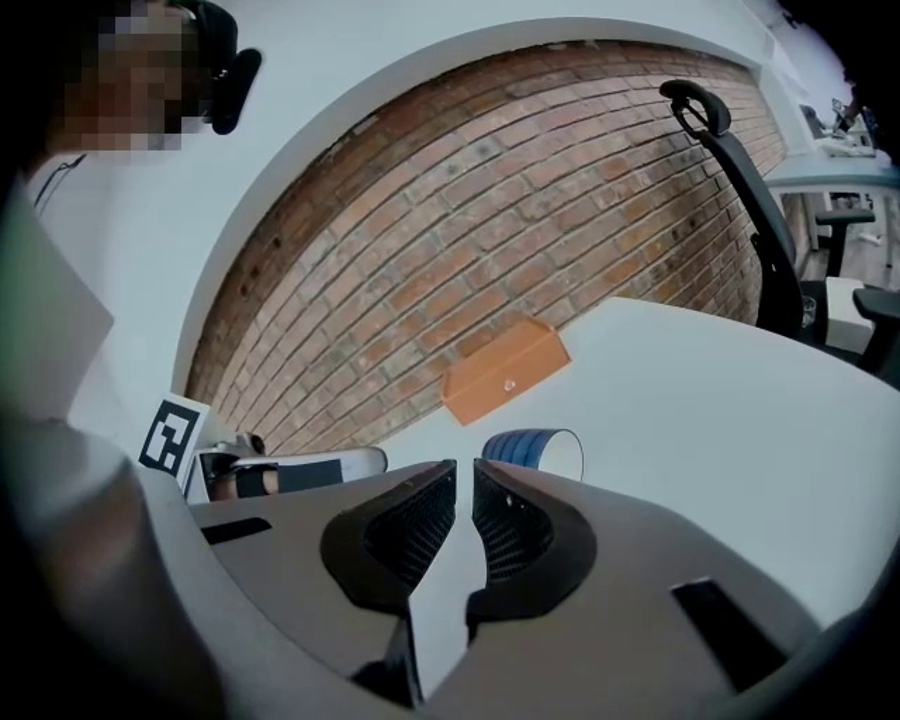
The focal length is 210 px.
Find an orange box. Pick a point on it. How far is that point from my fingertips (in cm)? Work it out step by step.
Where the fingertips would meet: pixel (444, 458), depth ≈ 10.7 cm
Orange box: pixel (529, 350), depth ≈ 35.4 cm
Forward = object depth − fingertip depth = 35.4 − 10.7 = 24.7 cm
Right of the fingertips ≈ 12.9 cm
Down from the fingertips ≈ -6.6 cm
Distance = √(forward² + right² + down²) = √(24.7² + 12.9² + (-6.6)²) = 28.6 cm
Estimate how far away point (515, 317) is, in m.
0.476
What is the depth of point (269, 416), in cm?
59.6
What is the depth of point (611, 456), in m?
0.185
